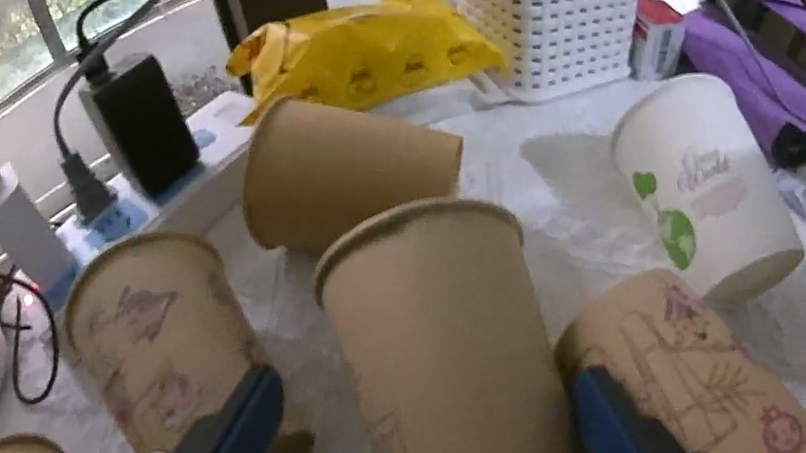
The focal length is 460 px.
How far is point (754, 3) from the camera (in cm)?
25.9
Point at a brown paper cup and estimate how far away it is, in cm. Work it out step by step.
Location: (426, 295)
Edges: (358, 385), (546, 334)
Apparent span = √((546 - 358)² + (385 - 334)²) = 195 px
Physical span ≈ 5.4 cm
Depth = focal length · physical span / apparent span = 460 · 5.4 / 195 = 12.7 cm
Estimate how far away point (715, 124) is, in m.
0.147
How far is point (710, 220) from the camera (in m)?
0.141
